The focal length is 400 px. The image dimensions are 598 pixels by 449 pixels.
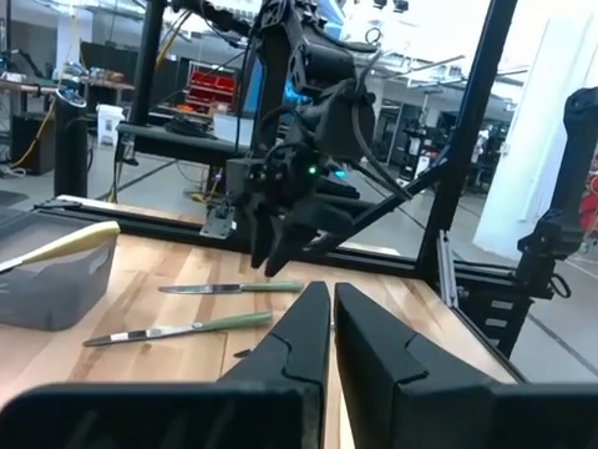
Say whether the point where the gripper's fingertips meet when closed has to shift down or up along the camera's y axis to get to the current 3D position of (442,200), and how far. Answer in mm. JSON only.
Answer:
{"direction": "up", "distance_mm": 66}

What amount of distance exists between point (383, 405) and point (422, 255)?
2.501 feet

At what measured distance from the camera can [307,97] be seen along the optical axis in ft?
1.610

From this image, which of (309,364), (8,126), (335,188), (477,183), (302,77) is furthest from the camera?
(477,183)

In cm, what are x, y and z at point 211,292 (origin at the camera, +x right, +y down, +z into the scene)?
(-12.4, 9.6, 56.7)

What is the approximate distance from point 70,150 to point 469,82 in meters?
1.802

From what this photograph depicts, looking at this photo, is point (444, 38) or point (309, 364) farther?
point (444, 38)

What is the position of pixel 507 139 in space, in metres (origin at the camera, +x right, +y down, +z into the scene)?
(2.123, -0.867, 4.111)

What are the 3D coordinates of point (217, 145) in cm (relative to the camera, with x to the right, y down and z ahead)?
(-22.1, -21.4, 109.6)

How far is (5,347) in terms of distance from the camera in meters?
0.377

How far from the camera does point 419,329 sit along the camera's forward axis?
0.586 metres

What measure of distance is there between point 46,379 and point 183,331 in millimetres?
143

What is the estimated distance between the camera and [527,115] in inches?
156.04

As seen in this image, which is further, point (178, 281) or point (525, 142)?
point (525, 142)

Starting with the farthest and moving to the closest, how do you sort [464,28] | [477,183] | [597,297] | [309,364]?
[477,183] → [464,28] → [597,297] → [309,364]

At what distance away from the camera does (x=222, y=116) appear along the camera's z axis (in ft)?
3.905

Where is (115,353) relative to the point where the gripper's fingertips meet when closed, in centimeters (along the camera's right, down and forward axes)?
(-19.5, 11.0, 29.4)

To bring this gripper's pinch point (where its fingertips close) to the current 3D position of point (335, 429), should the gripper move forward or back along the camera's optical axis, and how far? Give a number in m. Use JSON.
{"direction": "forward", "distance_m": 0.252}

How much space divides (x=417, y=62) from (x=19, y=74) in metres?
4.456

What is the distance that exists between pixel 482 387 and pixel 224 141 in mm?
1130

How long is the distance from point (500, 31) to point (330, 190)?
1.796 feet

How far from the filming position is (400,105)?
5.067m

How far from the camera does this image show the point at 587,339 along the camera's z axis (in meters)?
2.819

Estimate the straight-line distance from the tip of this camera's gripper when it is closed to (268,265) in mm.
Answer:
374

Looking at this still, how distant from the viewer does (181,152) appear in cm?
109.7

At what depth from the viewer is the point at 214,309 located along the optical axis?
0.524m
